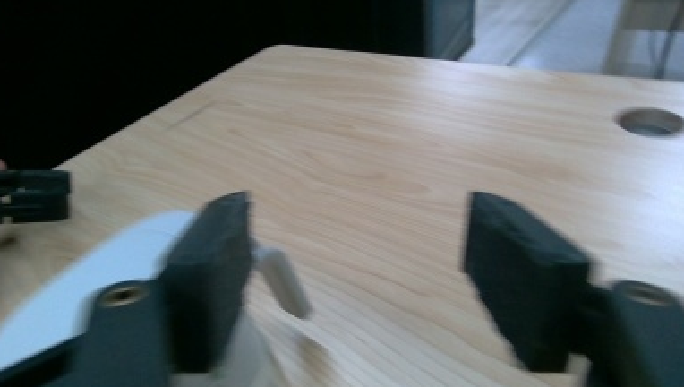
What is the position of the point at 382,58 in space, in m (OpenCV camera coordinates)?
(0.057, -0.193, 0.560)

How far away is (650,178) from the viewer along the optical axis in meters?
0.295

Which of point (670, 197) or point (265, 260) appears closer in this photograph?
point (265, 260)

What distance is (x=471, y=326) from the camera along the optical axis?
22.8cm

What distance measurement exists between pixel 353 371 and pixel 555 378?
0.342 feet

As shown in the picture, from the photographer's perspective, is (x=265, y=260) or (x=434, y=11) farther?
(x=434, y=11)

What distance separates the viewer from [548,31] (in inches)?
88.47

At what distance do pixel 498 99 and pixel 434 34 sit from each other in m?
1.262

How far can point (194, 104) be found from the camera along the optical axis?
552 mm

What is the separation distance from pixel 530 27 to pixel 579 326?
267.4 centimetres

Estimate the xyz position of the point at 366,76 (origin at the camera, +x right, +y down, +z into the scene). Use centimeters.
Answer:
(3.2, -15.7, 52.4)

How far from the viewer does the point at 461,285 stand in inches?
9.87

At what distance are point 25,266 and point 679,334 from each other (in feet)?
1.434

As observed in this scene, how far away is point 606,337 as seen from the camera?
6.5 centimetres

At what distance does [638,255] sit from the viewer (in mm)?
247

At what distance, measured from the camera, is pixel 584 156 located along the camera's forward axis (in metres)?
0.324

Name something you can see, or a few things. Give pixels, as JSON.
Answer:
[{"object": "white box", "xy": [83, 294]}]

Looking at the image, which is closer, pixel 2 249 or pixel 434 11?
pixel 2 249
